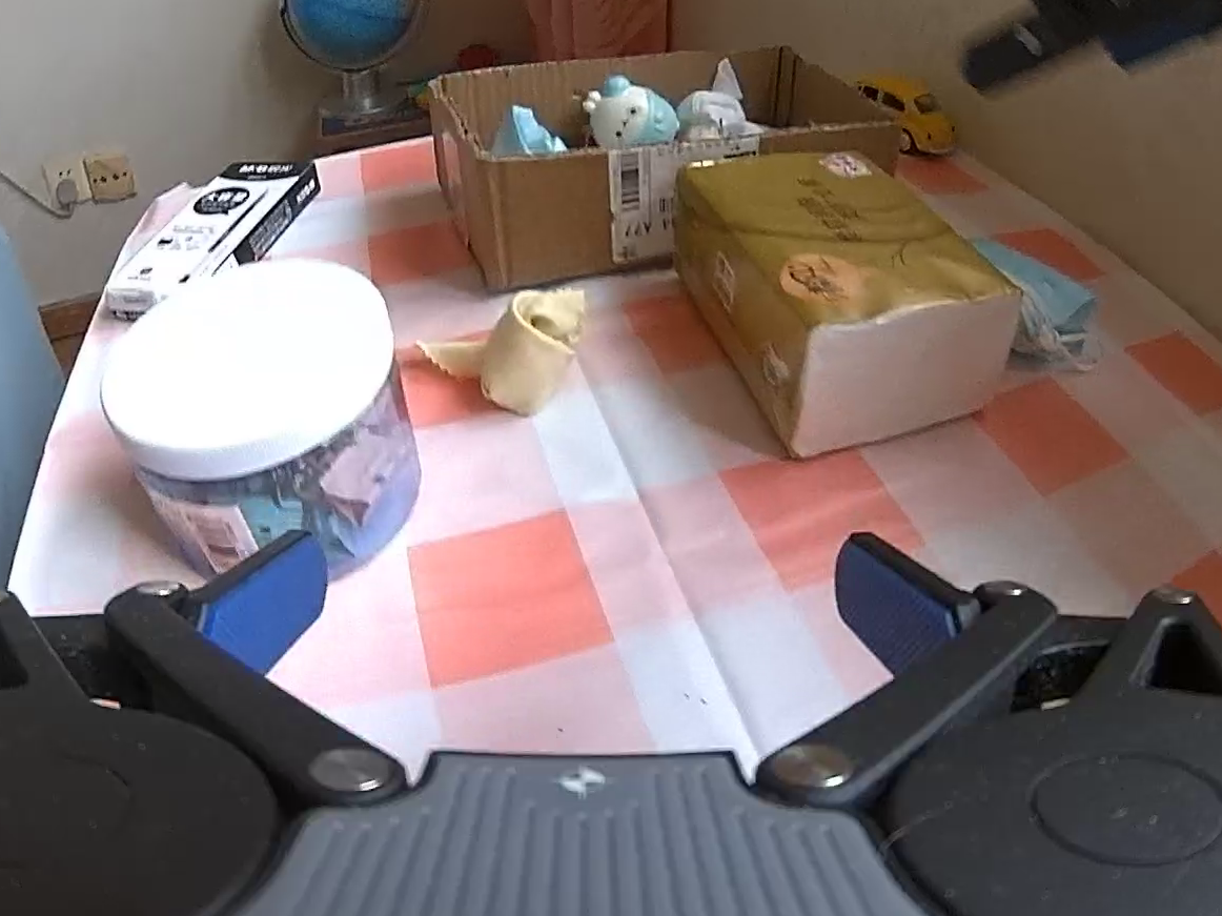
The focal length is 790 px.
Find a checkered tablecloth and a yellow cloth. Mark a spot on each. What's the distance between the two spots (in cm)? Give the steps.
Checkered tablecloth: at (591, 447), depth ≈ 28.8 cm
Yellow cloth: at (523, 347), depth ≈ 28.8 cm
Offset in the image plane ≈ 4.4 cm
Depth offset = 28.8 - 28.8 = 0.0 cm
Distance = √(offset in the image plane² + depth offset²) = √(4.4² + 0.0²) = 4.4 cm
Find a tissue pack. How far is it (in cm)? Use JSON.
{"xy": [843, 289], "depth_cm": 25.8}
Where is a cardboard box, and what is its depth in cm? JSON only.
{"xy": [549, 205], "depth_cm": 34.5}
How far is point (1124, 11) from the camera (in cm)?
15.6
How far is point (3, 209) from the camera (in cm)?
112.9
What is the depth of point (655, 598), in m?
0.23
